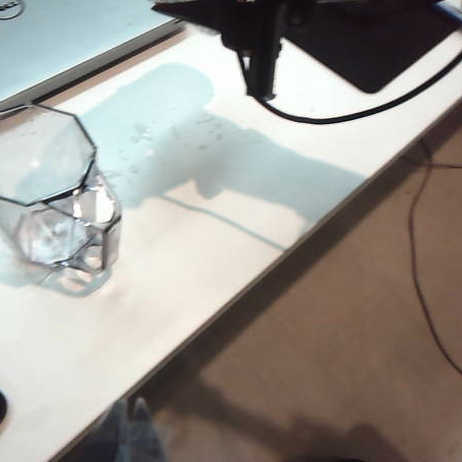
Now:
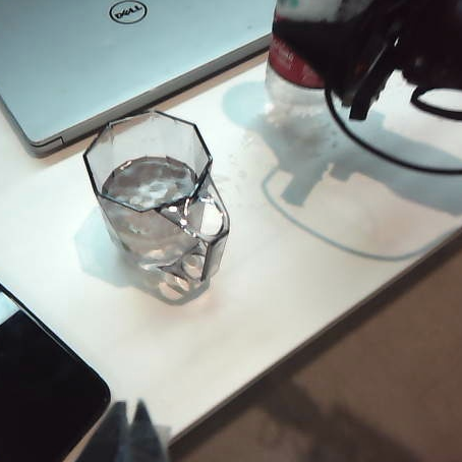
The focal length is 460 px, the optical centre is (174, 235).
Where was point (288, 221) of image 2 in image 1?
[182, 208]
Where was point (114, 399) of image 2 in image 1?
[13, 407]
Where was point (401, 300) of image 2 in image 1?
[301, 280]
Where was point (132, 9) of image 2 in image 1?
[8, 5]
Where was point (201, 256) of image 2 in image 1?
[100, 247]
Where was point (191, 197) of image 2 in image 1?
[79, 187]
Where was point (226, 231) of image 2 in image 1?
[118, 217]
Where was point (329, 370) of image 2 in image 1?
[243, 354]
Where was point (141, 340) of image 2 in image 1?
[42, 341]
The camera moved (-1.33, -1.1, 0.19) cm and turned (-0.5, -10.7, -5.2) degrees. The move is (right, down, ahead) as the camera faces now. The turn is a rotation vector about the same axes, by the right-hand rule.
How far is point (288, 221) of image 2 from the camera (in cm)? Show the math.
Same point in image 1: (182, 208)
Lens distortion: small
Corrected for the turn = (182, 208) rotated by (0.5, 10.7, 5.2) degrees = (272, 208)
Shift in x = 272 − 288 = -16 px
Pixels from centre = 272 − 174 = 98 px
Depth = (focal length × move right − pixels from centre × move ahead) ÷ shift = (460 × (-1.33) − 98 × 0.19) ÷ (-16) = (-611.8 − 18.62) ÷ (-16) = -630.42 ÷ (-16) = 39.4 cm
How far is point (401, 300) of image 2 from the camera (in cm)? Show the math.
Same point in image 1: (301, 280)
Lens distortion: small
Corrected for the turn = (301, 280) rotated by (0.5, 10.7, 5.2) degrees = (394, 295)
Shift in x = 394 − 401 = -7 px, too small to triangulate
Estimated depth ≈ 114.9 cm
